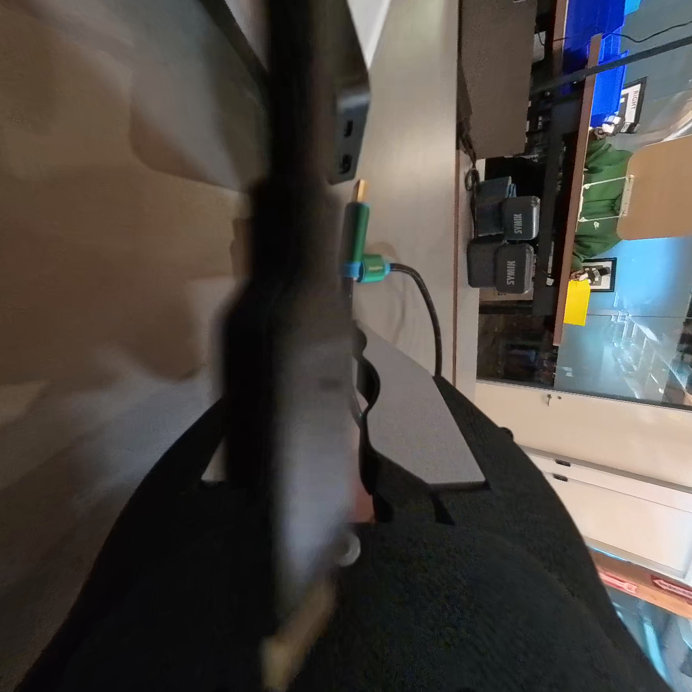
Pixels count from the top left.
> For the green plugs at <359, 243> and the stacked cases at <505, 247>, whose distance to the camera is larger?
the stacked cases
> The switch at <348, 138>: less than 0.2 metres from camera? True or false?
true
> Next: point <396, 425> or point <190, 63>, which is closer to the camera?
point <396, 425>
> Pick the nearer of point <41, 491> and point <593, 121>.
point <41, 491>
